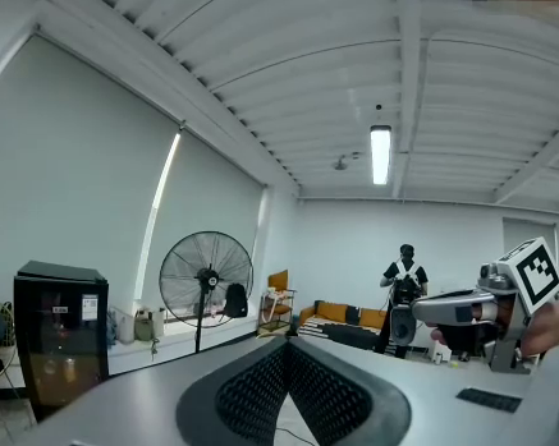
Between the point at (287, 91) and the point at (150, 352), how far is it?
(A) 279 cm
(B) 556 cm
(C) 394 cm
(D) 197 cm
(A)
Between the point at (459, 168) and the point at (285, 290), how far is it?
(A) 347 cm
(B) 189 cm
(A)
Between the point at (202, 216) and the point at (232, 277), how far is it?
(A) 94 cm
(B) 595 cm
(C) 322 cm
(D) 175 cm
(A)
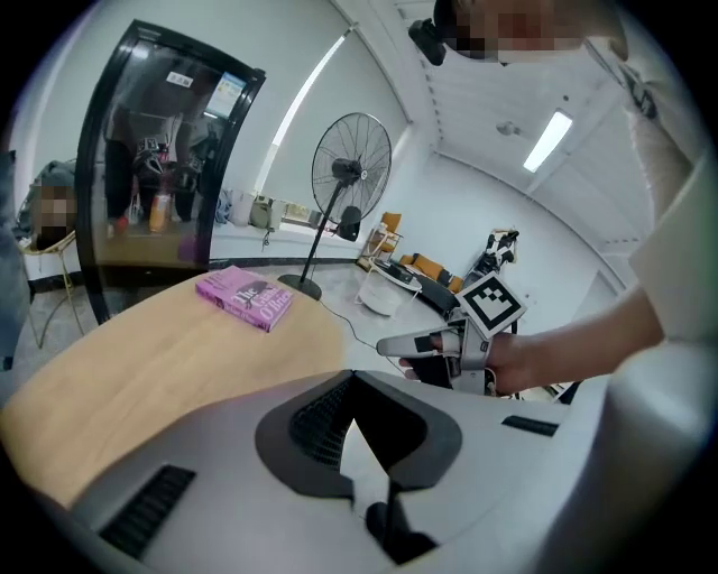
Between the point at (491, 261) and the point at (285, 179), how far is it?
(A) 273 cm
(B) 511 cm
(A)
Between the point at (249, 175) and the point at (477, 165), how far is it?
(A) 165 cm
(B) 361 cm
(B)
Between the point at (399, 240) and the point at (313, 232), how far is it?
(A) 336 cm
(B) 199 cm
(B)
